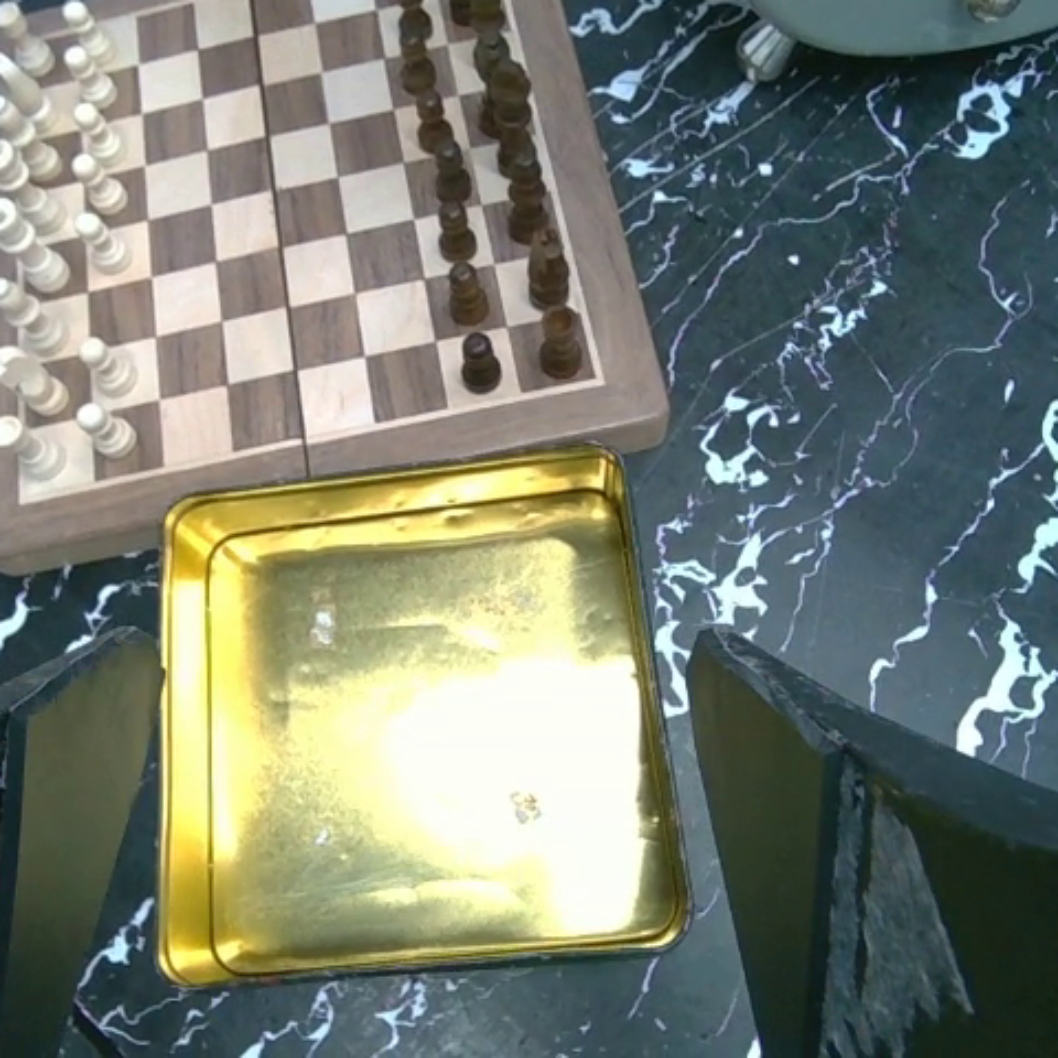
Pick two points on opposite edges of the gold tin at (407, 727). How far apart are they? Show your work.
True span ≈ 17.9 cm
Opposite edges: (387, 471), (427, 966)
Apparent span = √((427 - 387)² + (966 - 471)²) = 497 px
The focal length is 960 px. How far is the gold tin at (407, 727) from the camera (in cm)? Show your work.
Distance from the camera = focal length × true span / apparent span = 960 × 17.9 / 497 = 34.6 cm
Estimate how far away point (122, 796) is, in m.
0.14
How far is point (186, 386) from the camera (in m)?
0.40
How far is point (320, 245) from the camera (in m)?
0.41
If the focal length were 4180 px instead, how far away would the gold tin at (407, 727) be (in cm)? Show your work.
Distance from the camera = focal length × true span / apparent span = 4180 × 17.9 / 497 = 150.5 cm
